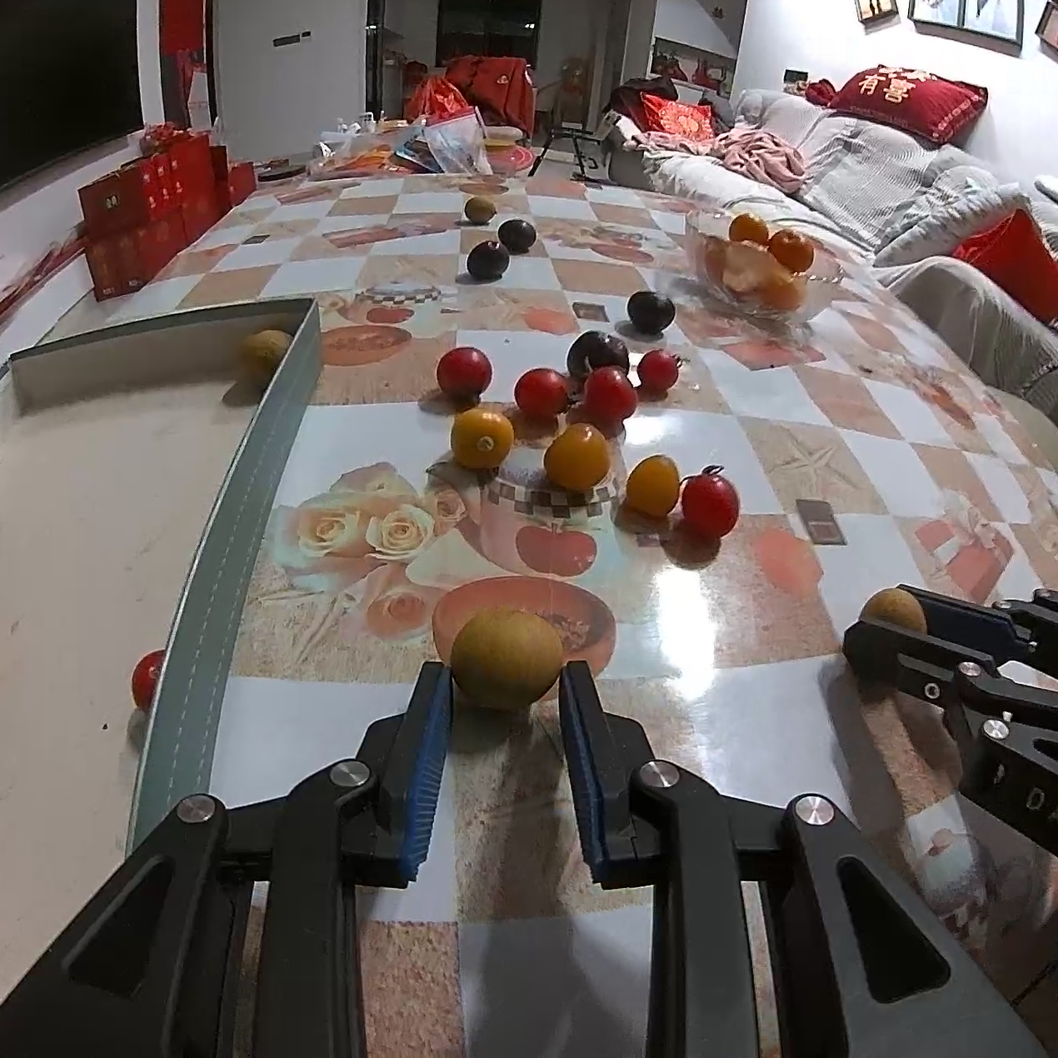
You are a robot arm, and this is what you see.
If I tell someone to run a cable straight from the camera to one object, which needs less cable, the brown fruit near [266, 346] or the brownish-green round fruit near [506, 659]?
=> the brownish-green round fruit
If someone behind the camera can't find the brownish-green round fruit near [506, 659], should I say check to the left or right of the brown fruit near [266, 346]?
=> right
